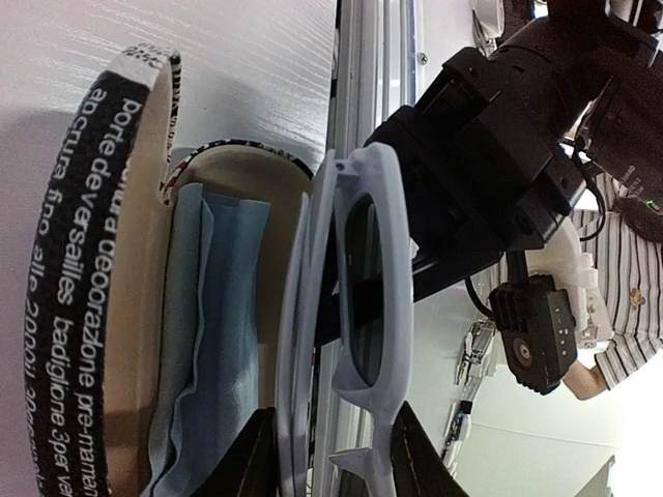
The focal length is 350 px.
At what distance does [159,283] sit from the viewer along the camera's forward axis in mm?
85

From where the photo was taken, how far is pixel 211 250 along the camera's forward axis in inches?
3.93

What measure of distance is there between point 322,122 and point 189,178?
99mm

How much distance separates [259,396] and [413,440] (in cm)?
6.2

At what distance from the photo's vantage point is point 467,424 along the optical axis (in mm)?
612

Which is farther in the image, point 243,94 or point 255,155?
point 243,94

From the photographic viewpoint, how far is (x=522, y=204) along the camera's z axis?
0.324ft

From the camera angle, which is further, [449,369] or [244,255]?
[449,369]

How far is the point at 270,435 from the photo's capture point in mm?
74

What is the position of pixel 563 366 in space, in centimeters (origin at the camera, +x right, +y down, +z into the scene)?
(10.6, 5.4, 12.4)

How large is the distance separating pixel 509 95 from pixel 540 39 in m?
0.07

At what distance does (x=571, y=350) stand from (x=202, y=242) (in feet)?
0.51

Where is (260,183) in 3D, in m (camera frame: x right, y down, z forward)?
(-0.020, -0.019, 0.111)

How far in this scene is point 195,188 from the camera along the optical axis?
95 millimetres

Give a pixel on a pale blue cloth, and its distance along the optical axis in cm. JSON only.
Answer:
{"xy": [211, 342], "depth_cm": 9.9}

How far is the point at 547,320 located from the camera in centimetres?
12.6

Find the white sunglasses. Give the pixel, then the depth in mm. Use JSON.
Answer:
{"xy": [357, 311], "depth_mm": 87}

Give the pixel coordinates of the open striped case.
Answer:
[124, 259]

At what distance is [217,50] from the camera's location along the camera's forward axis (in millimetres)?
116

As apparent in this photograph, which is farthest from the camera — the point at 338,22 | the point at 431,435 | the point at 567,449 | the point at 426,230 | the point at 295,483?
the point at 567,449
